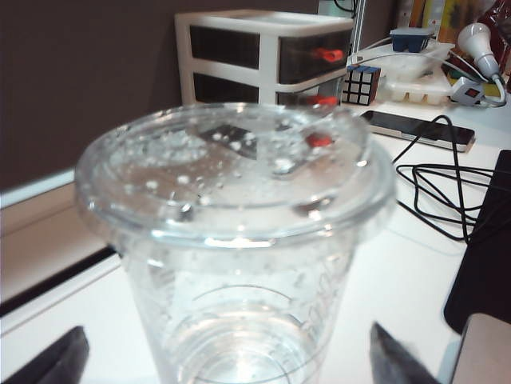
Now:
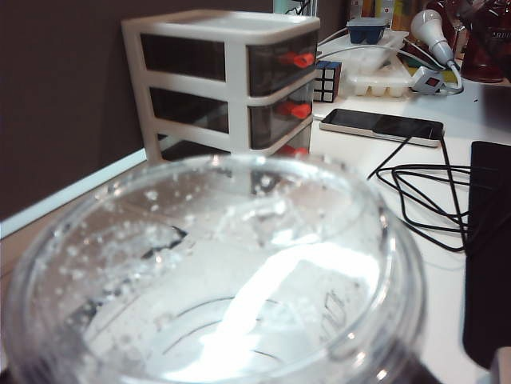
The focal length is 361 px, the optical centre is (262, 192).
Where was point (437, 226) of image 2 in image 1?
[445, 217]
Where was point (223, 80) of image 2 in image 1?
[257, 68]
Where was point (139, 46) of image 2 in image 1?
[187, 36]
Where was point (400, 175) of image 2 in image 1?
[420, 172]
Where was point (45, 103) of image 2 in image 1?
[106, 78]
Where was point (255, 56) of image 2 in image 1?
[286, 47]
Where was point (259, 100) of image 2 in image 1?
[287, 87]
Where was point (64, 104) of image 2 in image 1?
[121, 81]
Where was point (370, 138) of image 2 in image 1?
[397, 139]
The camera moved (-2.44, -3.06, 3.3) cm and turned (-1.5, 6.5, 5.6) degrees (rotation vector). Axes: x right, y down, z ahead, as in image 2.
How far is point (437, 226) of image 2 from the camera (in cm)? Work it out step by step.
Match in image 1: (445, 217)
Lens distortion: small
With the camera's turn undone = (445, 217) rotated by (1.5, -6.5, -5.6) degrees = (397, 191)
Parallax in x = 397 − 437 = -40 px
Pixels from centre = 397 − 262 = 135 px
Depth = (focal length × move right − pixels from centre × move ahead) ÷ parallax = (361 × (-2.44) − 135 × 3.3) ÷ (-40) = (-880.84 − 445.5) ÷ (-40) = -1326.34 ÷ (-40) = 33.2 cm
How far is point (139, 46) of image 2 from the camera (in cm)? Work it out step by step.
Match in image 1: (187, 36)
Lens distortion: small
With the camera's turn undone = (187, 36) rotated by (1.5, -6.5, -5.6) degrees = (126, 30)
Parallax in y = 30 − 46 = -16 px
Pixels from centre = 30 − 192 = -162 px
Depth = (focal length × move down − pixels from centre × move ahead) ÷ parallax = (361 × (-3.06) − (-162) × 3.3) ÷ (-16) = (-1104.66 − (-534.6)) ÷ (-16) = -570.06 ÷ (-16) = 35.6 cm
